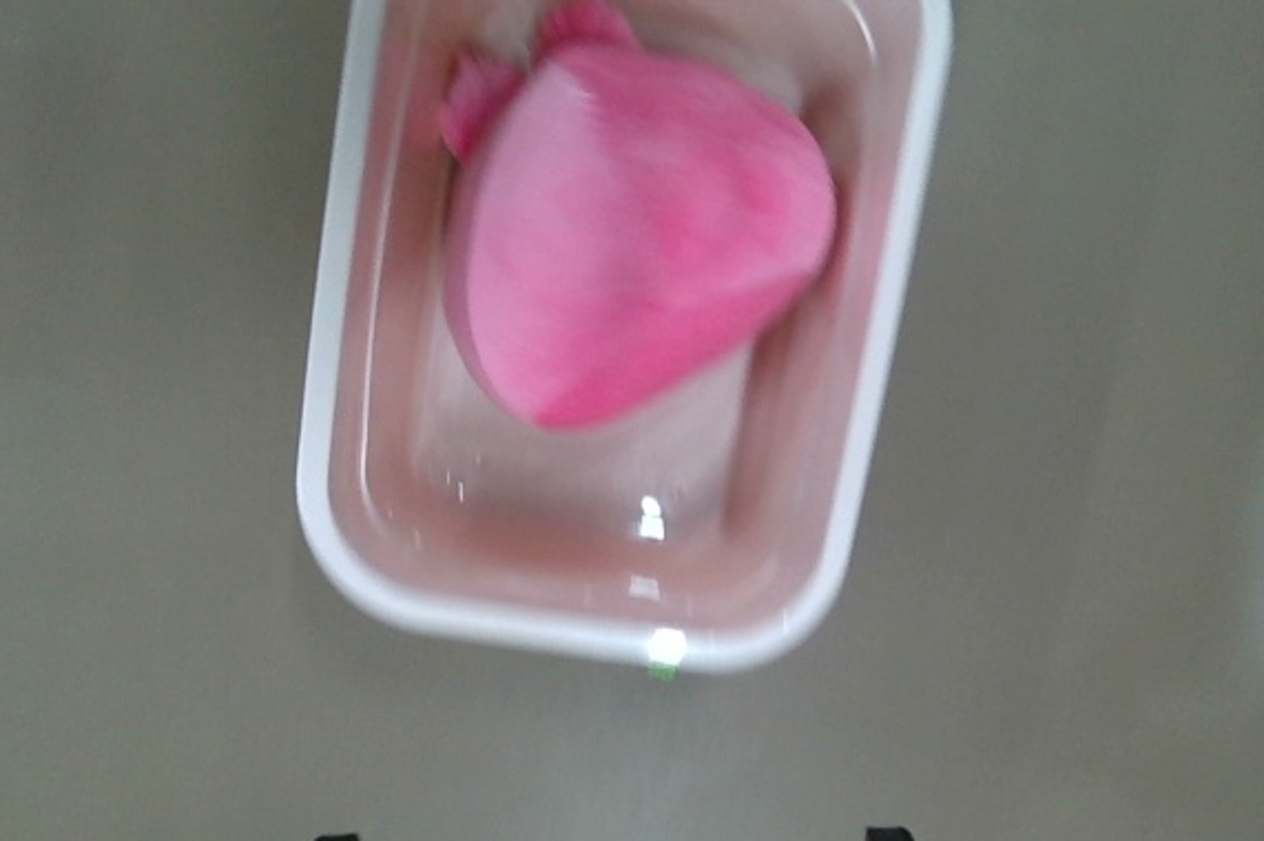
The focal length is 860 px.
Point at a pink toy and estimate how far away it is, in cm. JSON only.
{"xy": [645, 204], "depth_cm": 35.2}
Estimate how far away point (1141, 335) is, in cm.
51.3
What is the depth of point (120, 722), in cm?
47.8
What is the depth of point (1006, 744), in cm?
54.8
